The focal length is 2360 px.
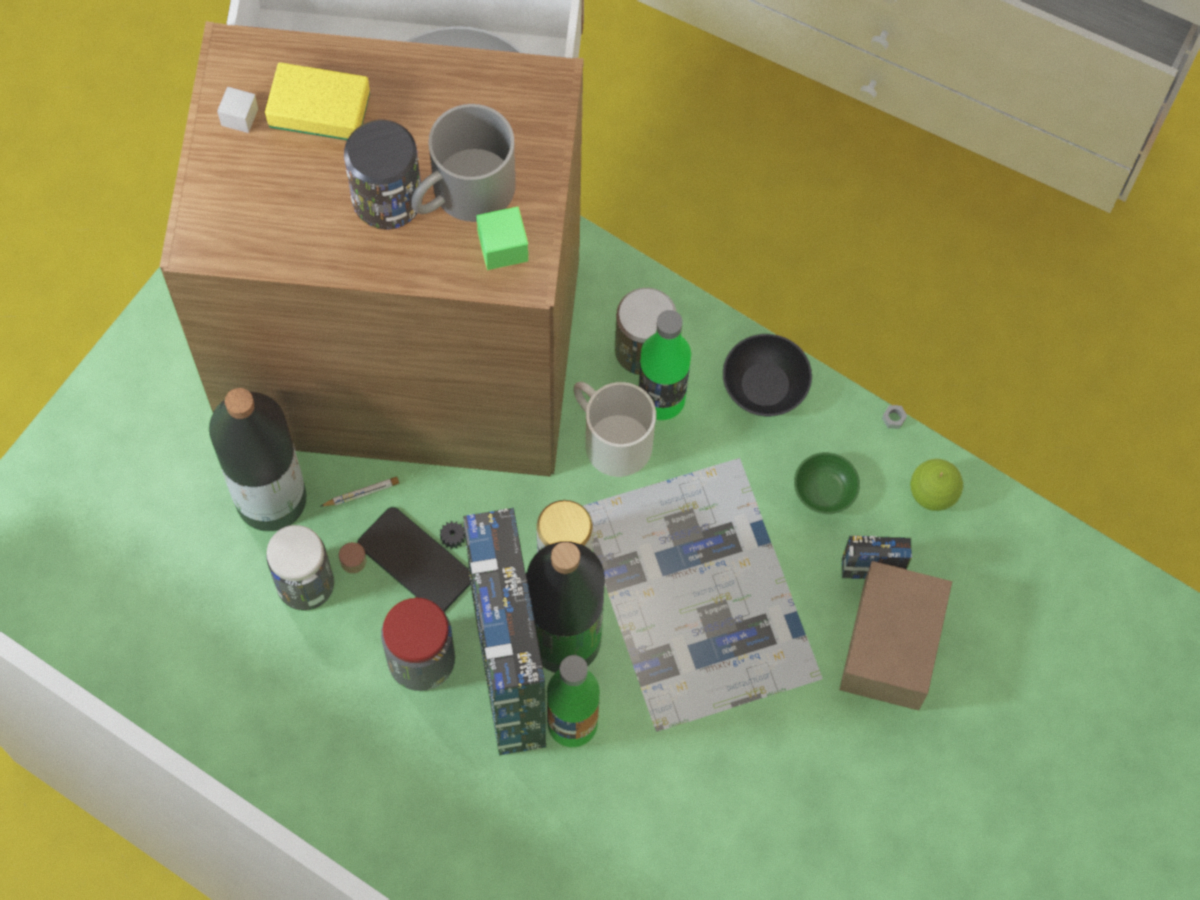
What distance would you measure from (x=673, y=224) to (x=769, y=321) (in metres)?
0.234

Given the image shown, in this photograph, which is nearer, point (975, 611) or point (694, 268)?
point (975, 611)

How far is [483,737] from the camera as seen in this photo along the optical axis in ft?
9.142

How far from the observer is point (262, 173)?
98.37 inches

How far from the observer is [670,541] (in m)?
2.879

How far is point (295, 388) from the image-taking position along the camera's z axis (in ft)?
8.930

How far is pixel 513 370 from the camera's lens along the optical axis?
2.607 meters

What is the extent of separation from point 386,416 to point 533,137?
428mm

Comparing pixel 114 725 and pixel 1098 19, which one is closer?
pixel 114 725

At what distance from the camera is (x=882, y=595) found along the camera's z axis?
277.9 cm

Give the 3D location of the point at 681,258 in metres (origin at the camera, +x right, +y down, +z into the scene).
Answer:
(0.134, -0.316, 3.899)

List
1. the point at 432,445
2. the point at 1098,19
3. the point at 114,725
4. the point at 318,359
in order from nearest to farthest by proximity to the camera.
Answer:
the point at 114,725, the point at 318,359, the point at 432,445, the point at 1098,19

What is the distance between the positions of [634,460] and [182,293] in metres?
0.630

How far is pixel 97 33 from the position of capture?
13.238ft

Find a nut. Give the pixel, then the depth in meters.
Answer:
[894, 423], 2.925 meters

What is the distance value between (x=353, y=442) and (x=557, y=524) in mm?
289

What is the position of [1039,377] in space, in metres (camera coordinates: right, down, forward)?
(0.713, -0.118, 3.832)

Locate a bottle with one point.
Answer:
[573, 703]

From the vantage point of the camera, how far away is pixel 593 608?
2616mm
